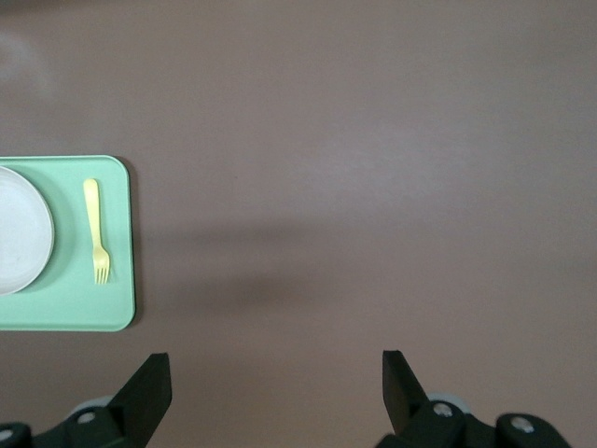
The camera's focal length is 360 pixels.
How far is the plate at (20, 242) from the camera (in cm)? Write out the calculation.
Actual size ≈ 16.0 cm
Edge pixels: (27, 180), (27, 286)
Size in the image = 286 - 180 = 106 px
Distance from the camera = focal length * actual size / size in the image = 360 * 16.0 / 106 = 54.3 cm
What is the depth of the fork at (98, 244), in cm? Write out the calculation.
Actual size ≈ 15.9 cm
Edge pixels: (90, 178), (103, 283)
Size in the image = sqrt((103 - 90)^2 + (283 - 178)^2) = 106 px
Distance from the camera = focal length * actual size / size in the image = 360 * 15.9 / 106 = 54.0 cm
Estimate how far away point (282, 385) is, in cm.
54.9
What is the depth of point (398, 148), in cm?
51.2
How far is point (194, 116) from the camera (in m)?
0.52
